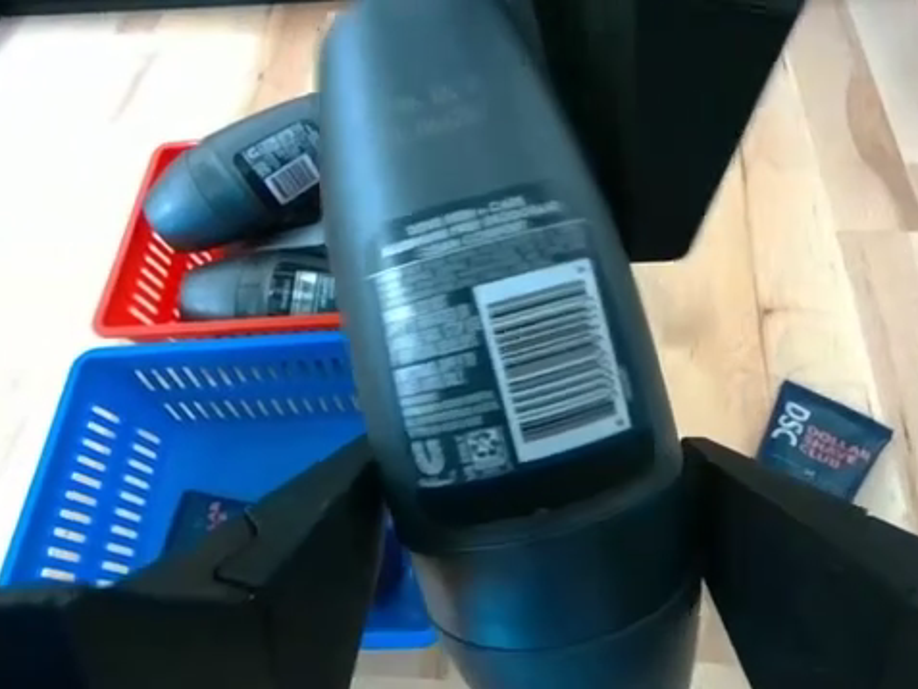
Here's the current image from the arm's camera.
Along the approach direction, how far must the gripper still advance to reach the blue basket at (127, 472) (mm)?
About 121 mm.
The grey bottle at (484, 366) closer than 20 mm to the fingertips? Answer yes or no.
No.
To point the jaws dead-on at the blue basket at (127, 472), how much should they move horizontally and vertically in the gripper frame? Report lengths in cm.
Go 15.2 cm left and 7.5 cm down.
